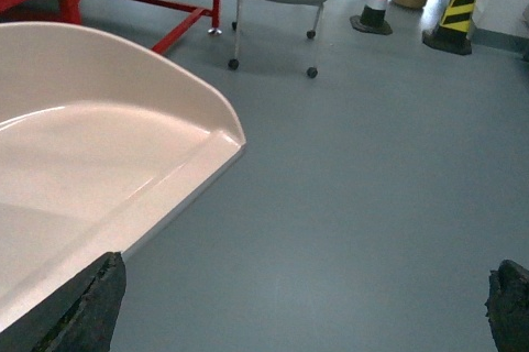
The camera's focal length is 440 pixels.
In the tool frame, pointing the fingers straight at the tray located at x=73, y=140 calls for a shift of 138 millimeters to the left and 62 millimeters down.
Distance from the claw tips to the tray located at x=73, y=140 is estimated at 233 millimeters.
